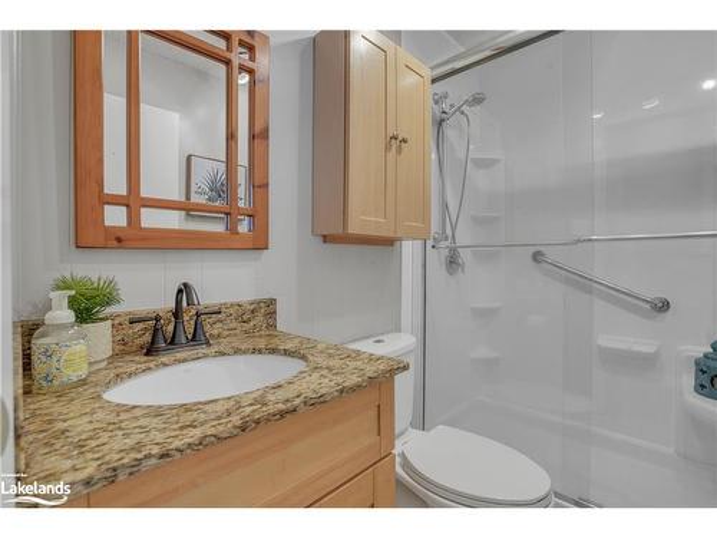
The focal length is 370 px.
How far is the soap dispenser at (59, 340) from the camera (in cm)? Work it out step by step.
Endpoints: (57, 290), (60, 388)
True span ~ 16.5 cm
Span in pixels = sqrt((60 - 57)**2 + (388 - 290)**2) = 98 px
Distance = focal length * true span / span in pixels = 370 * 16.5 / 98 = 62.3 cm
